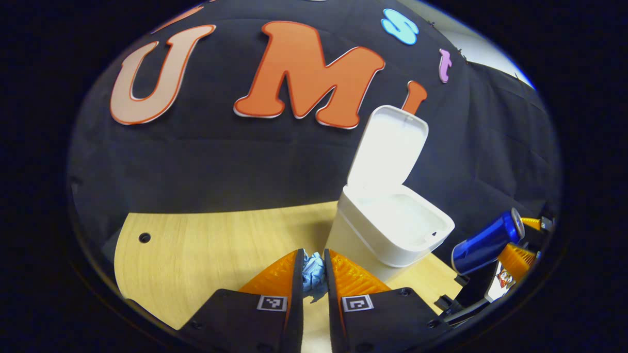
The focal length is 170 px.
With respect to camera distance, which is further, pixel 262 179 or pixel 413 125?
pixel 262 179

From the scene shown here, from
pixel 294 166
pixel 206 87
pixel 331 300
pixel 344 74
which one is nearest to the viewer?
pixel 331 300

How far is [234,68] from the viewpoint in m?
0.25

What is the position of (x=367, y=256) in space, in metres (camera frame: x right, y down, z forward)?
(0.091, 0.152, 0.238)

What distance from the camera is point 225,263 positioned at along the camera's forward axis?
33.7 centimetres

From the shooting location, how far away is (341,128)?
18.39 inches

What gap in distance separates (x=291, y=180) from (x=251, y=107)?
28.4cm

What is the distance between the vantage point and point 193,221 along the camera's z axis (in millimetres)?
419

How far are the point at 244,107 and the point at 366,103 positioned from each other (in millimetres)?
343

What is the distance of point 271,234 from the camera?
1.581 ft

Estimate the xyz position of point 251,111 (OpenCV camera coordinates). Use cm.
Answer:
(-14.2, -16.9, 32.9)

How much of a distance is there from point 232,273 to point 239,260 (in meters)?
0.05

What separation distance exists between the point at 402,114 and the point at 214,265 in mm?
593

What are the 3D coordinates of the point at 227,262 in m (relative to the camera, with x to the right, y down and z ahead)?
(-0.231, 0.260, 0.341)

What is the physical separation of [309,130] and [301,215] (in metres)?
0.35

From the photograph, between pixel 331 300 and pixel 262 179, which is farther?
pixel 262 179

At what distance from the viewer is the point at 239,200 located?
1.591 ft

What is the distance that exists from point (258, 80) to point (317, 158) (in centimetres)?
31.0

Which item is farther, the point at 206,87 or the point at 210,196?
the point at 210,196

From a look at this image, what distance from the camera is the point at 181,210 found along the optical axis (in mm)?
397

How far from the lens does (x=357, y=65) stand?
1.119 ft

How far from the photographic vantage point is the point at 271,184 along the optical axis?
0.50 meters

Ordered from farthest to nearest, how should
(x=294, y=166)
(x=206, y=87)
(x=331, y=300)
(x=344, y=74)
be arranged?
1. (x=294, y=166)
2. (x=344, y=74)
3. (x=206, y=87)
4. (x=331, y=300)
